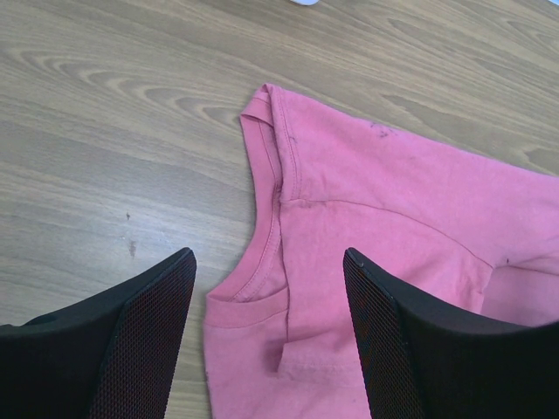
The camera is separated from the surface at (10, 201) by 24.6 centimetres.
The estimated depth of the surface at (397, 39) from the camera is 37.0 centimetres.
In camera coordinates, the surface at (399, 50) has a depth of 36.8 centimetres.
